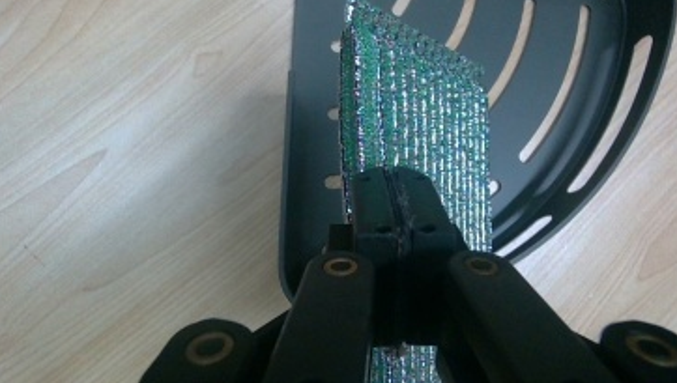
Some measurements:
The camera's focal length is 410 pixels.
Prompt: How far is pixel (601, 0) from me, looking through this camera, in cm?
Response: 26.3

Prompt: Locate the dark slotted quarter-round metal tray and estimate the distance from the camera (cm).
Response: (597, 68), 26.2 centimeters

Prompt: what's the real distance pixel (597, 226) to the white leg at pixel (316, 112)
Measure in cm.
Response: can't see any white leg

